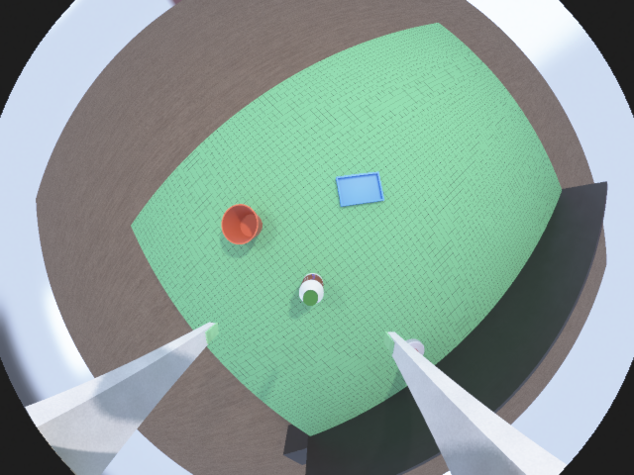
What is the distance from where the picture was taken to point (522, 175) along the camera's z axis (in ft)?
1.67

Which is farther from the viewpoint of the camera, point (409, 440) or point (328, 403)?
point (328, 403)

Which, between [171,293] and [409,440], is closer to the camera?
[409,440]

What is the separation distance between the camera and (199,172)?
52.9 cm

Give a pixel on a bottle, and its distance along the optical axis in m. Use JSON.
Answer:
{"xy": [311, 289], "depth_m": 0.415}

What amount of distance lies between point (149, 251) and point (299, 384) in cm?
64.1

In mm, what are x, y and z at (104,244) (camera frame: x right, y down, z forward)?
(-2184, 76, 1377)

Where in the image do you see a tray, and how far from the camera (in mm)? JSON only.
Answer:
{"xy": [360, 189], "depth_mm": 520}

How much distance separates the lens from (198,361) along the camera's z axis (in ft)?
4.52

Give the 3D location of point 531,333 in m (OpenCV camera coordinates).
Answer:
(0.586, 0.264, 0.314)

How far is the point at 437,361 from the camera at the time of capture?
52.9cm

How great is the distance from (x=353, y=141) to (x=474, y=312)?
0.65m

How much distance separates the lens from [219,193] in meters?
0.53

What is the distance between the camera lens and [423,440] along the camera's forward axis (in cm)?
30.4

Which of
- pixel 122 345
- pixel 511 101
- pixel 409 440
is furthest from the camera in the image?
pixel 122 345

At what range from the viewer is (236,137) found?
0.53 meters

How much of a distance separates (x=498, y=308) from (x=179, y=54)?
10.472 ft

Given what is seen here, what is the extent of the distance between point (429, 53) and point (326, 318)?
39.61 inches

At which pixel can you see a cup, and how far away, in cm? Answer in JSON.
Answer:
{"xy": [241, 224], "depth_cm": 52.6}

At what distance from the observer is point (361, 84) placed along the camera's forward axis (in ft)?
1.69
